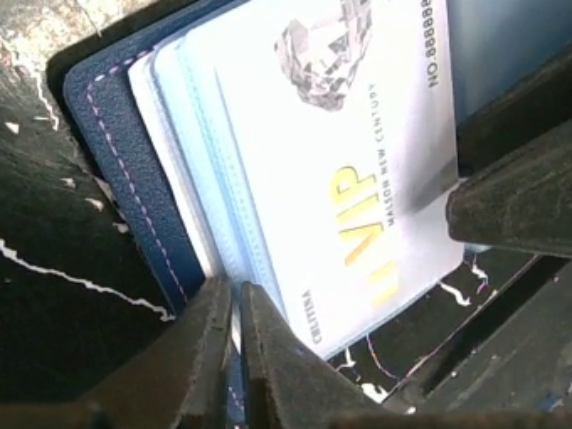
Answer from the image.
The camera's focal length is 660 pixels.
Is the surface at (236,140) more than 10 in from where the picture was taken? No.
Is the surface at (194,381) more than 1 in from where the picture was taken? Yes.
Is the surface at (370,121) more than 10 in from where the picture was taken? No.
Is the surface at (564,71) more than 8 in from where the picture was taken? No.
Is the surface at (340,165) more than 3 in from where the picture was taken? Yes.
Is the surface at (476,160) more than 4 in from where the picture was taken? Yes.
